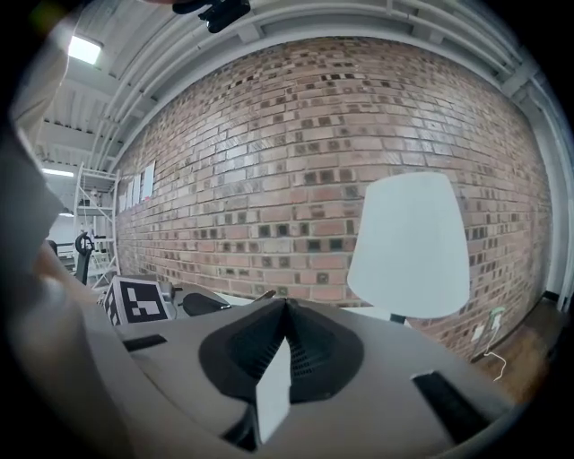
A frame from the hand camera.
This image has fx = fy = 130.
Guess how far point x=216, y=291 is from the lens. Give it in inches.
22.6 in

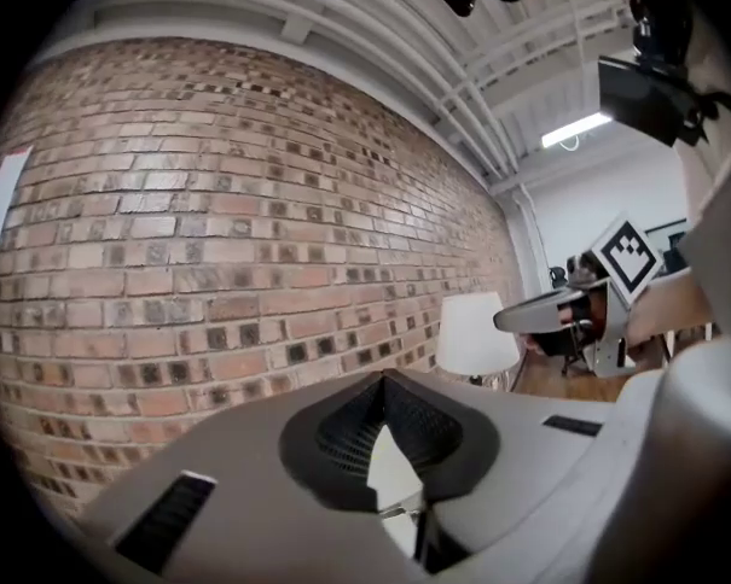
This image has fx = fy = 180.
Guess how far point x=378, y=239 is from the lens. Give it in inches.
23.7 in

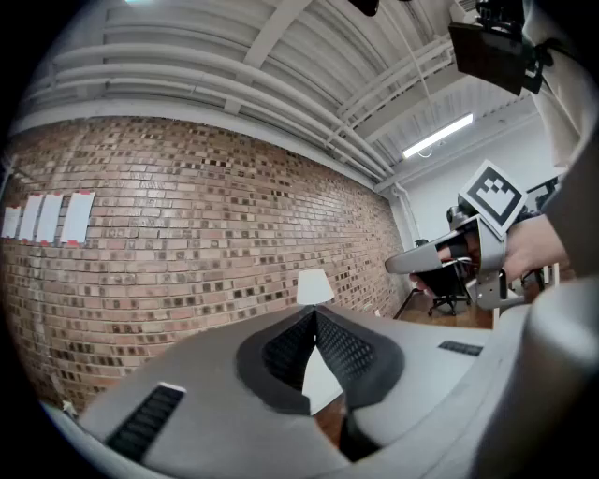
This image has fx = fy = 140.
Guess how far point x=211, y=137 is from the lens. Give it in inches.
32.6 in

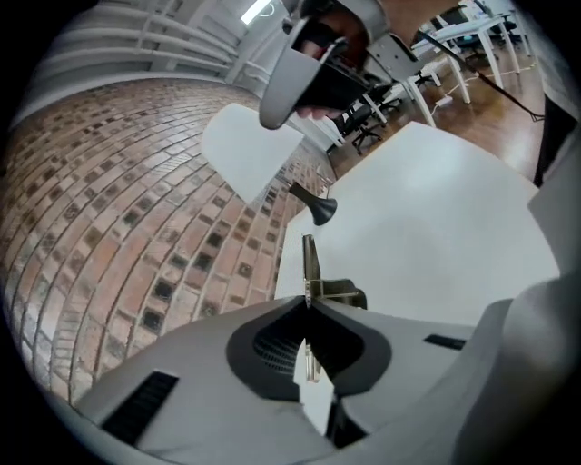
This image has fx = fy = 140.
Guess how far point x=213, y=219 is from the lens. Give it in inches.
15.8 in

